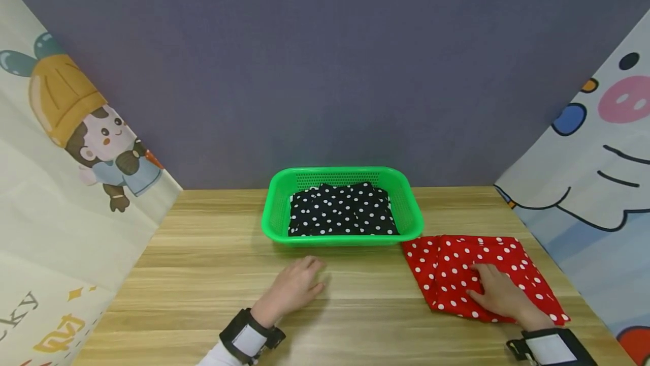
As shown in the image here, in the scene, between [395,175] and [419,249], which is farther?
[395,175]

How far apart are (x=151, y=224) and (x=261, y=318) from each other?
1.476 feet

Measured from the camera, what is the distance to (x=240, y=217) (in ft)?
2.221

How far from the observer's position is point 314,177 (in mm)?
705

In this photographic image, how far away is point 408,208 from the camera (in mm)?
586

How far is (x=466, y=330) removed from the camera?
0.449 meters

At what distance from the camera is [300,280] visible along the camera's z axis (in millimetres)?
417

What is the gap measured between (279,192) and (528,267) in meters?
0.627

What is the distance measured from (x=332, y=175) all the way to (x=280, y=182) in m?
0.153

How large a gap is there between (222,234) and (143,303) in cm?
21.7

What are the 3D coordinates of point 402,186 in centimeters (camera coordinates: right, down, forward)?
(21.1, 1.0, 62.2)

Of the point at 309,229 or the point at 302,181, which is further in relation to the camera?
the point at 302,181

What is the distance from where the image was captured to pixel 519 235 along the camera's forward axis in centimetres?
60.7

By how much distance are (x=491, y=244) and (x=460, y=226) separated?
80 mm

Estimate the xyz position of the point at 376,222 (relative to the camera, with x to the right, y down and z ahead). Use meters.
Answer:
(0.133, 0.108, 0.585)

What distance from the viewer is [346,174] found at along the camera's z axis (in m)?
0.697

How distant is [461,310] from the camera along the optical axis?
1.517 feet

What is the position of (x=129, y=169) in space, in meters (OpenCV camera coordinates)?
(-0.457, -0.037, 0.564)

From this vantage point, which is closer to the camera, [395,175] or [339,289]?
[339,289]

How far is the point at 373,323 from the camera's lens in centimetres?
46.4

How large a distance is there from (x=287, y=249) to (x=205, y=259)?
0.648 feet
